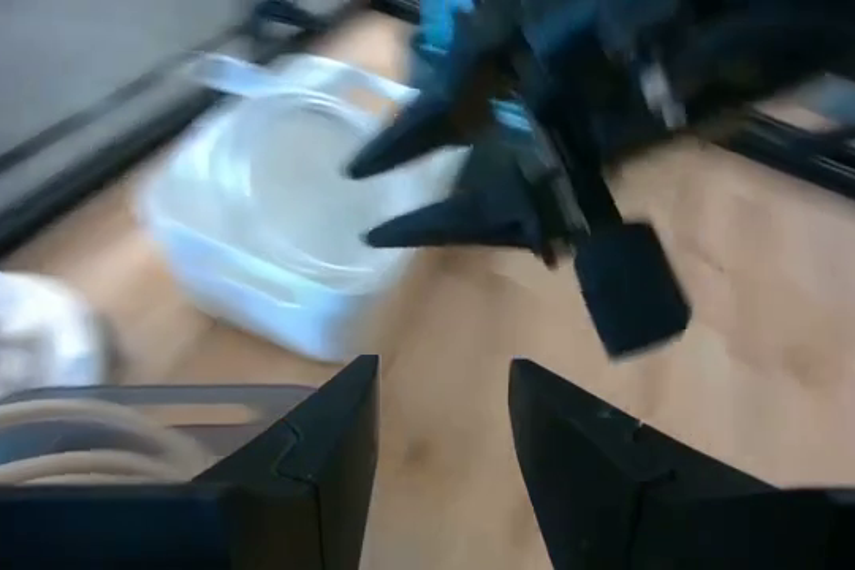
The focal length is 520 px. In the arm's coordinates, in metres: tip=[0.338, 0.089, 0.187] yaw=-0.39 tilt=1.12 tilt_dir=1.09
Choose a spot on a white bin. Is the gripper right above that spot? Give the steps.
White bin: at (255, 214)
Spot straight below the gripper: below the image
Gap right in the image ≈ -0.076 m
Gap up in the image ≈ 0.181 m
Image right, in the arm's axes = (cos(yaw), sin(yaw)) = (cos(-0.39), sin(-0.39)) = (0.925, -0.380)
Image up, in the arm's axes = (-sin(yaw), cos(yaw)) = (0.380, 0.925)
Move = gap right × image right + gap up × image up = -0.076 × (0.925, -0.380) + 0.181 × (0.380, 0.925) = (-0.002, 0.196) m
Target = tip + move = (0.338, 0.089) + (-0.002, 0.196) = (0.336, 0.285) m
Length of the move = √((-0.002)² + 0.196²) = 0.196 m
Lined up (within 0.02 m)? 0.196 ≥ 0.02, so no
